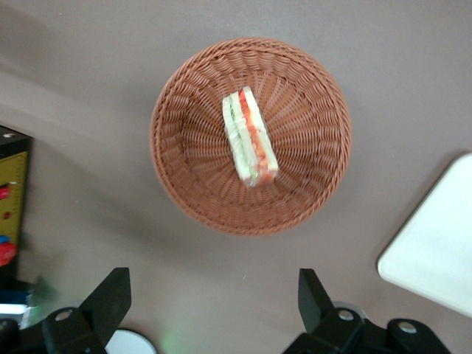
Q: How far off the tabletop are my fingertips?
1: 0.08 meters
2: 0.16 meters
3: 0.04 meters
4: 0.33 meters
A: 4
